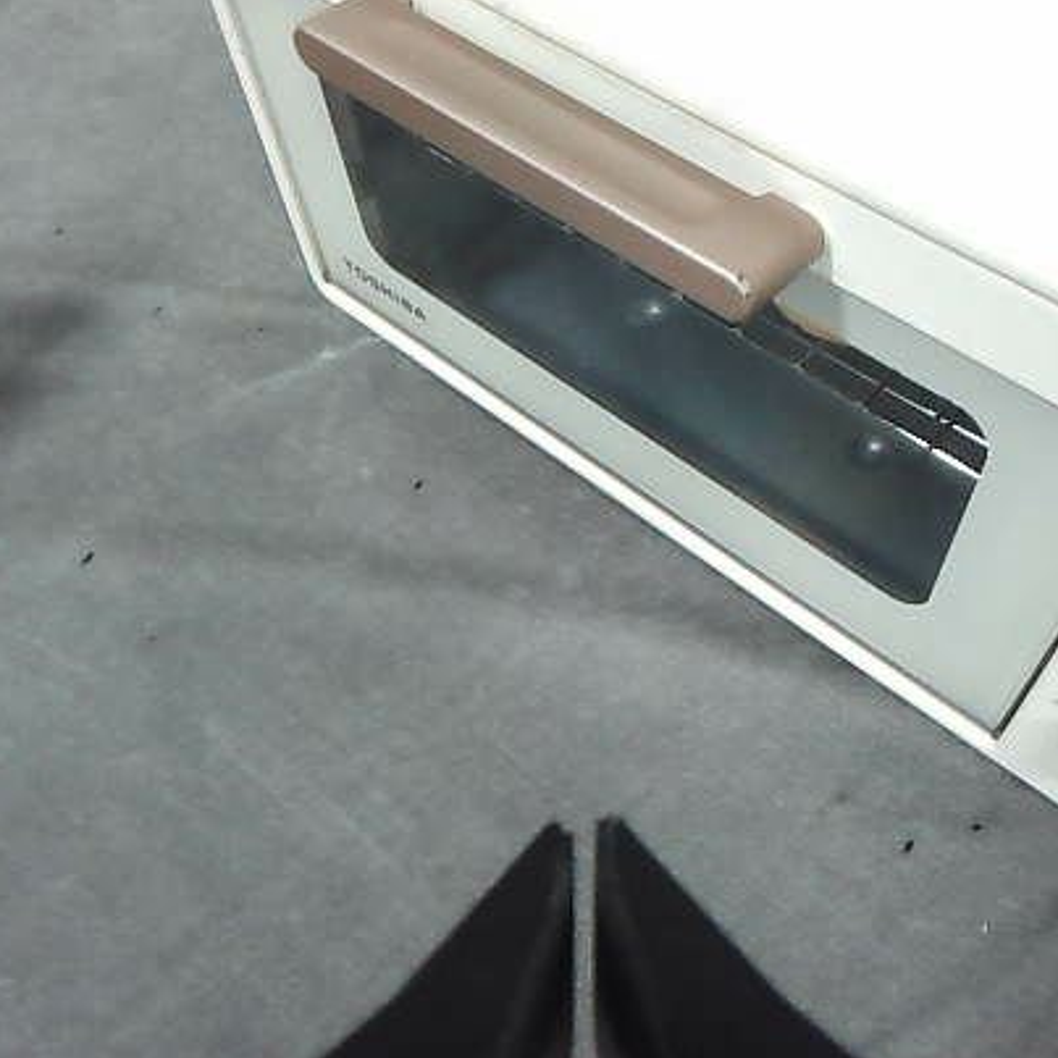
What depth would a depth sensor at the camera report for the handle at column 723, row 245? Give it in inches. Leave out the unit. Answer: 9.4
Quick check: width of the handle at column 723, row 245? Give it in inches. Leave out the unit. Answer: 1.0
